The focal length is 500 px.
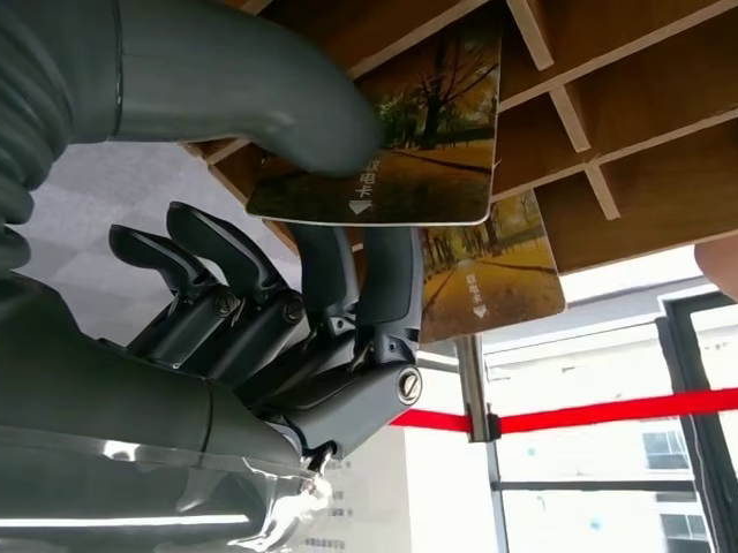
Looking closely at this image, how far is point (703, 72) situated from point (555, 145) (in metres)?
0.032

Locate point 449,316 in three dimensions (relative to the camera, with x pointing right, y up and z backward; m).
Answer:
(0.026, -0.013, -0.165)

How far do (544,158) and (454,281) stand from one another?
1.98 inches

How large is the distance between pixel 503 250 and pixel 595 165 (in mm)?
40

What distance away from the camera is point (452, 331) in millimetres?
164

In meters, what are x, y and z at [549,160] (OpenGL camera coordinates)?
(0.044, 0.029, -0.125)

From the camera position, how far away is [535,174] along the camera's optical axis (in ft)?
0.417

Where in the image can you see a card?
(411, 138)

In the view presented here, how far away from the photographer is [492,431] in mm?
1215

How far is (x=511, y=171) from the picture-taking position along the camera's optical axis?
0.132 metres

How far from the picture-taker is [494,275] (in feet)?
0.506

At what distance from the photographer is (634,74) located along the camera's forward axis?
0.116 m

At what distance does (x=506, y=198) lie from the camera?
0.491 feet

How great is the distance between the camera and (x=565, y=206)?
0.148m
